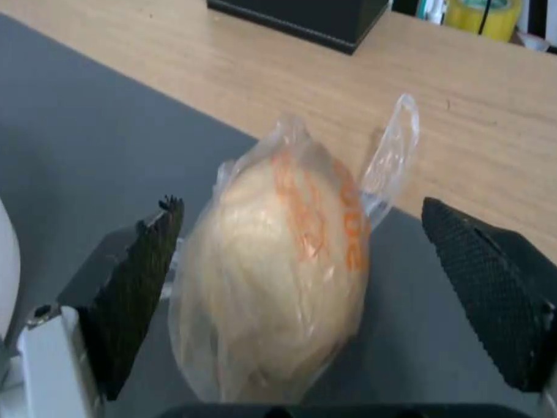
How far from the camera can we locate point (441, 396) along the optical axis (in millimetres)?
127

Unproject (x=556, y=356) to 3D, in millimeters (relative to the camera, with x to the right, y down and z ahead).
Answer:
(69, 27, 71)

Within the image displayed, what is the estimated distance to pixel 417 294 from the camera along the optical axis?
15.3 cm

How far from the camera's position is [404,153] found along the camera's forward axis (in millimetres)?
212

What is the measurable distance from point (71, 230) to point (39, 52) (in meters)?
0.217

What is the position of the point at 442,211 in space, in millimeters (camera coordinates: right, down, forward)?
(64, 1, 113)

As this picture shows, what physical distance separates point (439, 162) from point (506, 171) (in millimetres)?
45

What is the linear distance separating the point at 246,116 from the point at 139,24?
0.648ft

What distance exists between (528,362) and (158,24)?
0.387m

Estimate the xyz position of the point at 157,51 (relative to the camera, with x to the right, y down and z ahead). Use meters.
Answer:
(-0.124, -0.122, 0.305)

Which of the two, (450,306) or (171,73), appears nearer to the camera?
(450,306)

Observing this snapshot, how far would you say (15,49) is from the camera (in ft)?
1.020

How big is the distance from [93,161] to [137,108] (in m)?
0.053

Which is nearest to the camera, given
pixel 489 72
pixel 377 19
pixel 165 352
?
pixel 165 352

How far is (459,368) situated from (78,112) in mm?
296

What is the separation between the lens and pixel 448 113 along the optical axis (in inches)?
9.34

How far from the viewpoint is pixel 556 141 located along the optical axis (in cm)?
21.7

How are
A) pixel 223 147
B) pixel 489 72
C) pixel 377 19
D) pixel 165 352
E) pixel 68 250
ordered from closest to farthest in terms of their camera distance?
1. pixel 165 352
2. pixel 68 250
3. pixel 223 147
4. pixel 489 72
5. pixel 377 19

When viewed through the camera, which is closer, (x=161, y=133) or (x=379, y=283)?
(x=379, y=283)

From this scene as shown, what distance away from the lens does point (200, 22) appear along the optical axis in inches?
13.54

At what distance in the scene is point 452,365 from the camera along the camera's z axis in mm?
134

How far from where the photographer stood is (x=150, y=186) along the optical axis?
0.198 meters

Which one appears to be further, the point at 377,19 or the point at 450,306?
the point at 377,19
